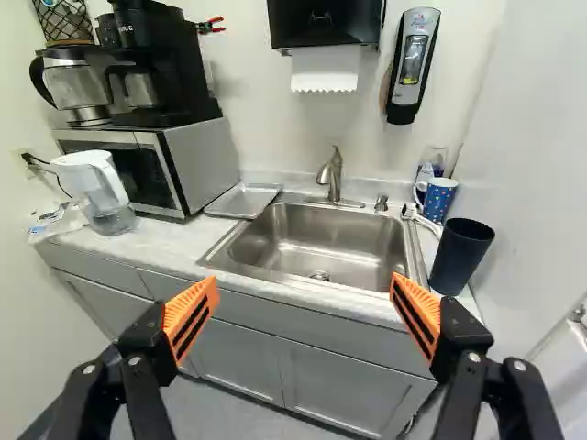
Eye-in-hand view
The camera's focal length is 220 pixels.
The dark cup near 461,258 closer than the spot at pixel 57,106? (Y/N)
Y
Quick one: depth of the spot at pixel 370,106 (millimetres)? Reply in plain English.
Measured from the camera, the spot at pixel 370,106 is 794 millimetres away.
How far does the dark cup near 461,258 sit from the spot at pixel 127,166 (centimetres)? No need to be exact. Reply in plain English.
The spot at pixel 127,166 and the dark cup near 461,258 are 100 centimetres apart.
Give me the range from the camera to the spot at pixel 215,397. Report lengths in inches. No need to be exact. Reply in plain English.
From the viewpoint of this photo, the spot at pixel 215,397 is 40 inches away.
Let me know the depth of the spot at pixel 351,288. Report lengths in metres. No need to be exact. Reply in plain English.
The distance between the lens and the spot at pixel 351,288 is 0.54 metres.
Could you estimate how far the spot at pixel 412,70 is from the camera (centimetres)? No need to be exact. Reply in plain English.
Looking through the camera, the spot at pixel 412,70 is about 63 centimetres away.
